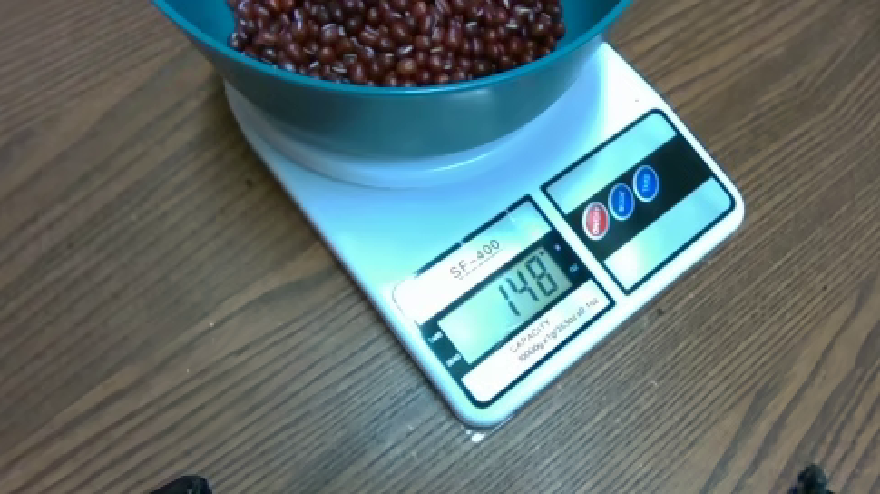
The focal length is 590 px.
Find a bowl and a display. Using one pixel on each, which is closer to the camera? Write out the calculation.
Bowl: at (374, 122), depth ≈ 16.9 cm
Display: at (525, 289), depth ≈ 22.6 cm
Comparison: 16.9 < 22.6
Closer: bowl
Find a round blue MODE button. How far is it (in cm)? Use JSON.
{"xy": [645, 175], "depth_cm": 24.6}
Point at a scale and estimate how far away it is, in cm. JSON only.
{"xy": [508, 244], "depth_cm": 22.9}
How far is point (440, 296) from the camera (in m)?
0.22
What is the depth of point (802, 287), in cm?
25.8
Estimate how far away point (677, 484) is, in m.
0.23
